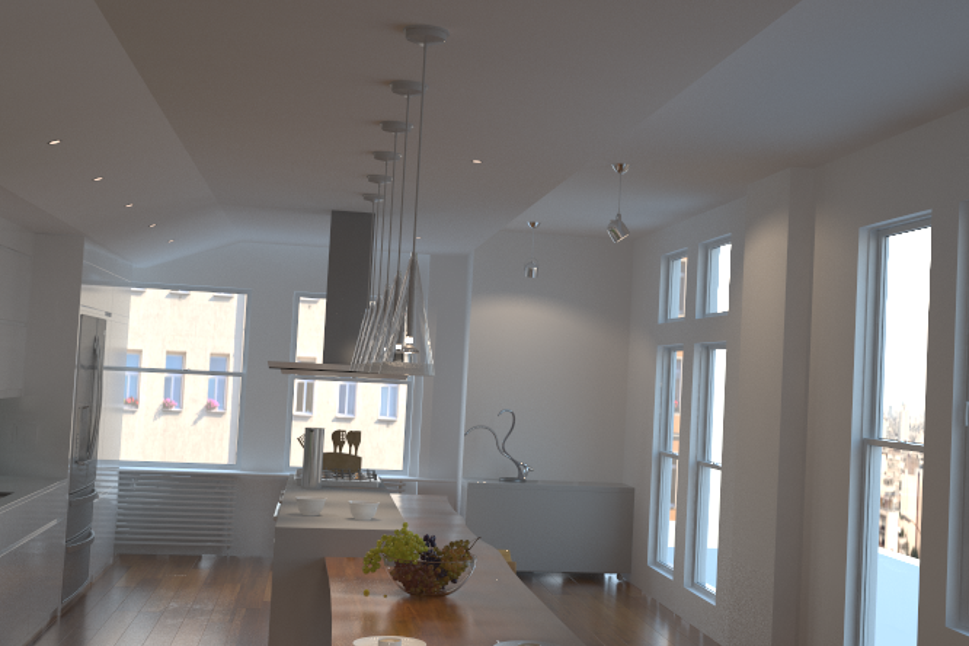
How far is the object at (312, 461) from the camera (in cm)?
765.4
